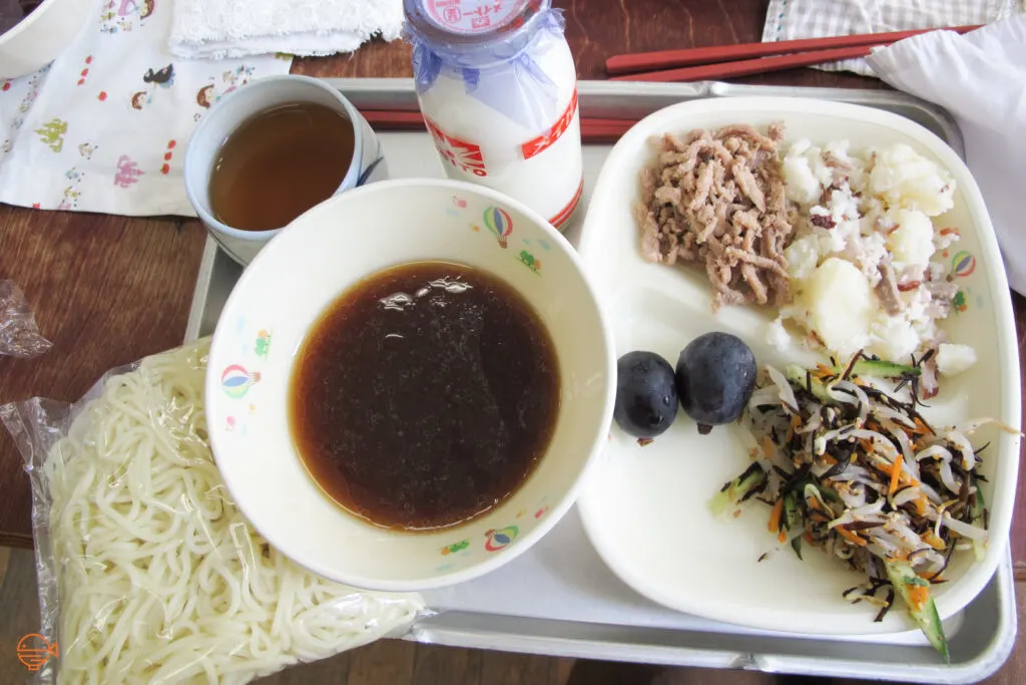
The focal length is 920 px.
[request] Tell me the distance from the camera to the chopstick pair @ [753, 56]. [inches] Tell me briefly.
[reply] Around 16.4 in.
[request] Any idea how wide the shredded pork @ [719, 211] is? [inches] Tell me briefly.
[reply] About 2.4 in.
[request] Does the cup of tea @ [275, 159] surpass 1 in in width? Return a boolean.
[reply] True
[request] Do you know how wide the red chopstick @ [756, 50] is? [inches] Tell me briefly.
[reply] Something like 0.2 in.
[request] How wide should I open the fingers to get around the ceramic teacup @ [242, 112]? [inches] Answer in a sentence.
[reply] My estimate is 2.9 in.
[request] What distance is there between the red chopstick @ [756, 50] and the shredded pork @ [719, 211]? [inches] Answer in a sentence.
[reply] It's about 3.6 in.
